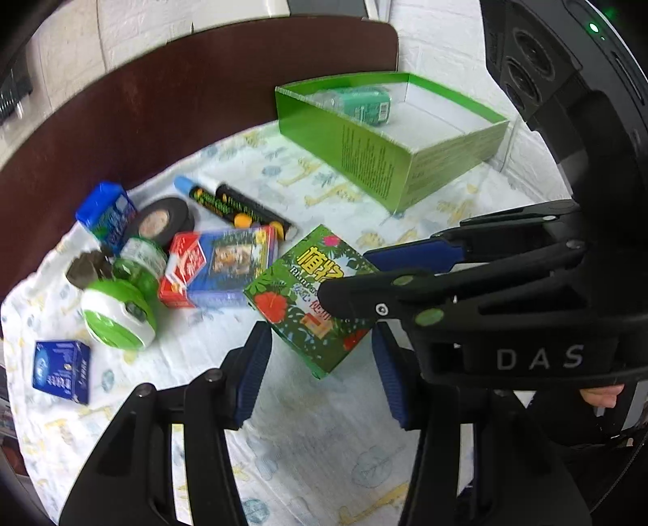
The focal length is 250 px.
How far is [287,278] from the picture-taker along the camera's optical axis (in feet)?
0.403

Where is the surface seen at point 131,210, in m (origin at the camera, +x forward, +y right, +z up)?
(0.189, -0.194, 0.055)

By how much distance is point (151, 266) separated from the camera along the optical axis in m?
0.141

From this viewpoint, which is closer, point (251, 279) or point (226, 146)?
point (251, 279)

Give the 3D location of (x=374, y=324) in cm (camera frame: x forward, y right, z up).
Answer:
(11.5, 2.3, -2.9)

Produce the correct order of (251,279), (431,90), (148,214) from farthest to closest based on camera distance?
(431,90) → (148,214) → (251,279)

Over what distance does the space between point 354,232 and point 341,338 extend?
0.110 metres

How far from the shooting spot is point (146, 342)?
12.5 cm

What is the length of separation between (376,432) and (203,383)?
0.335 feet

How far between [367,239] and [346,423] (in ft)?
0.448

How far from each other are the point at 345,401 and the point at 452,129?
42.6cm

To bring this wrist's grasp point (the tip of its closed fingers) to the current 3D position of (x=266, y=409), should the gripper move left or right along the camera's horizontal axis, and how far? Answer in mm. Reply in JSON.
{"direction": "left", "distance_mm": 34}

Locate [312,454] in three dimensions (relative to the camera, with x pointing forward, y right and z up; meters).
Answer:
(0.109, -0.007, -0.106)

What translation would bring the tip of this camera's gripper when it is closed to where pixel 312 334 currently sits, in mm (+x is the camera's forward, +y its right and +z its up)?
(-20, -6, 3)

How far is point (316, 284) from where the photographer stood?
0.403 feet

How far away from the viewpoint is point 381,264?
136 millimetres

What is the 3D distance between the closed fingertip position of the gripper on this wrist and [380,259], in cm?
4.9

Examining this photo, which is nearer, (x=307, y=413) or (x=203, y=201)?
(x=307, y=413)

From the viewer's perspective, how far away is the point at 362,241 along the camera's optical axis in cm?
19.6

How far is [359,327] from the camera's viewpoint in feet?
0.376

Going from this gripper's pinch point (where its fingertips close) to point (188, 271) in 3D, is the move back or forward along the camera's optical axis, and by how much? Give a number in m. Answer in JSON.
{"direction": "forward", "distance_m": 0.028}

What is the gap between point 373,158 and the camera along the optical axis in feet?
0.634

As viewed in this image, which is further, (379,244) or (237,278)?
(379,244)

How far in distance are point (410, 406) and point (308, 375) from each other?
0.085m

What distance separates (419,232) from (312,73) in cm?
25.7

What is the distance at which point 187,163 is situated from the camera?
0.242 meters

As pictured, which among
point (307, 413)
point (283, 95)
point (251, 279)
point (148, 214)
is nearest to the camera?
point (307, 413)
